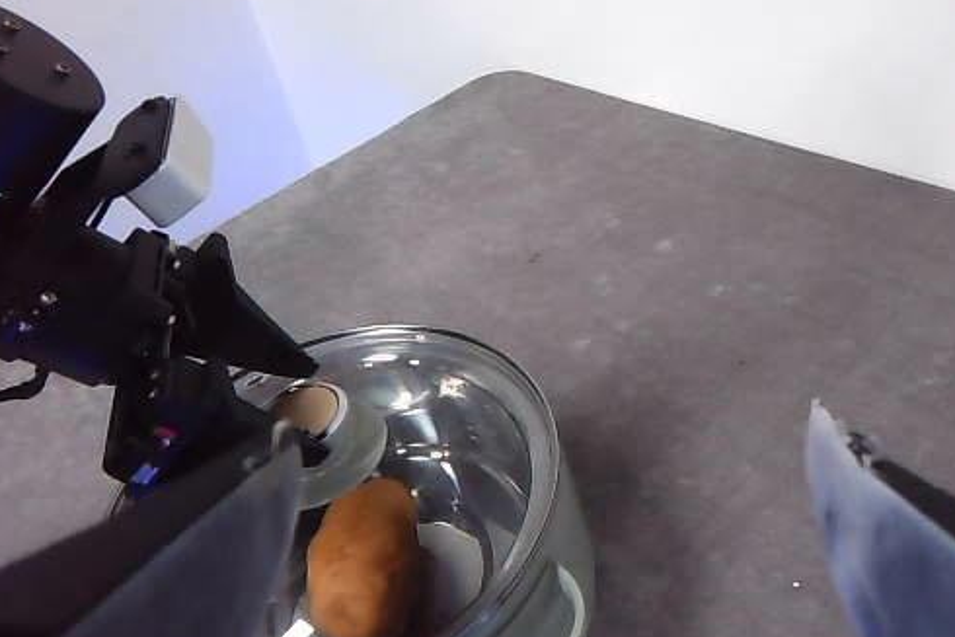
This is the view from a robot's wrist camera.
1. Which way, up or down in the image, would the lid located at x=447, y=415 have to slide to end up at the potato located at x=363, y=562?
Down.
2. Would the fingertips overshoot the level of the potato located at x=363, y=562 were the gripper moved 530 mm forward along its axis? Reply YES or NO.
YES.
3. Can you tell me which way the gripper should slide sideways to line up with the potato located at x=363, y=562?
Left.
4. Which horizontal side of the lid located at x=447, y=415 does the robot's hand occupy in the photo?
Right.
